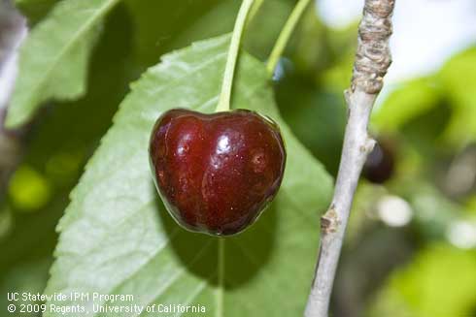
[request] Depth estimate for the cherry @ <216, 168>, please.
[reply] 20.5 cm.
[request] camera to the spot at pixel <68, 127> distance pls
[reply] 27.9 cm.
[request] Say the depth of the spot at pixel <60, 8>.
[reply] 23.7 cm.
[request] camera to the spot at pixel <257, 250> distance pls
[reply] 23.4 cm.
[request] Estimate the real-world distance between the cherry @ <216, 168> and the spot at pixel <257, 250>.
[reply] 3.4 cm.
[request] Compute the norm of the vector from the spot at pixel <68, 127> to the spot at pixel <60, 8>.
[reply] 4.8 cm.
